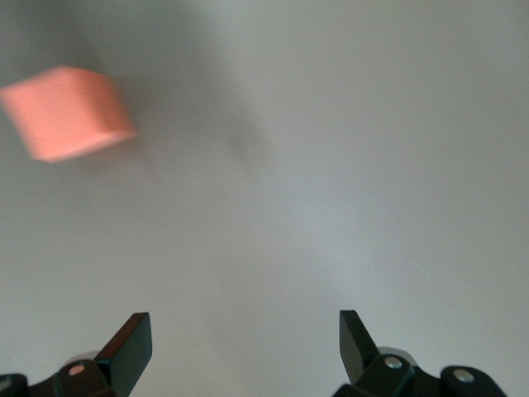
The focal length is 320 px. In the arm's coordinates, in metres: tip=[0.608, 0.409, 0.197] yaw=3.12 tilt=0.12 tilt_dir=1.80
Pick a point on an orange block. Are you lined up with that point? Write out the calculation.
Orange block: pixel (67, 113)
Spot straight below the gripper: (249, 212)
Gap right in the image ≈ -0.146 m
Gap up in the image ≈ 0.106 m
Image right, in the arm's axes = (cos(yaw), sin(yaw)) = (cos(3.12), sin(3.12)) = (-1.000, 0.022)
Image up, in the arm's axes = (-sin(yaw), cos(yaw)) = (-0.022, -1.000)
Move = gap right × image right + gap up × image up = -0.146 × (-1.000, 0.022) + 0.106 × (-0.022, -1.000) = (0.144, -0.109) m
Target = tip + move = (0.608, 0.409) + (0.144, -0.109) = (0.752, 0.300) m
Distance to move = √(0.144² + (-0.109)²) = 0.181 m
Lined up (within 0.02 m)? 0.181 ≥ 0.02, so no
